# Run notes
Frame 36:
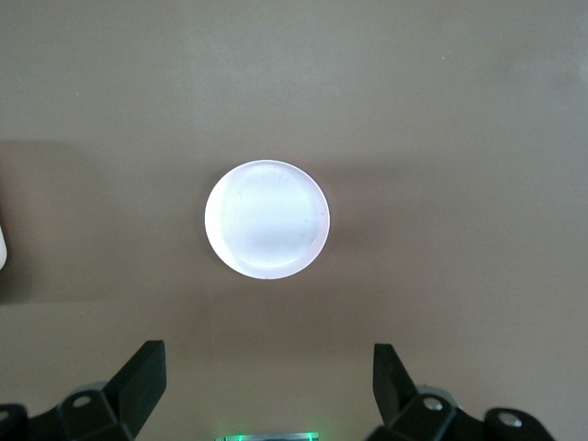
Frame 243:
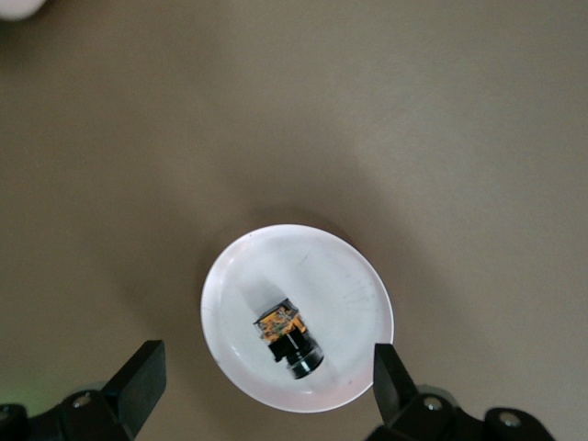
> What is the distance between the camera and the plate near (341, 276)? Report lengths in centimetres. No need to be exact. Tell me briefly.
Approximately 33 centimetres.
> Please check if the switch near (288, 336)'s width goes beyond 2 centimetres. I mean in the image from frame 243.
Yes
